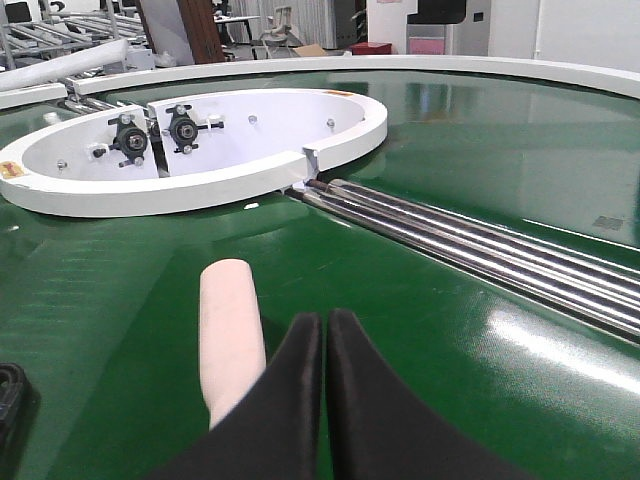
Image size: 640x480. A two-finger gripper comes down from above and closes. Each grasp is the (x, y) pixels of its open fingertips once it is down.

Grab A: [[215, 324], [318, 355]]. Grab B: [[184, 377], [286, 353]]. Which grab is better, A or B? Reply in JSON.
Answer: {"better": "B", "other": "finger_hits_object"}

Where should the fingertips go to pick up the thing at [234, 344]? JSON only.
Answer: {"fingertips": [[188, 364], [281, 345]]}

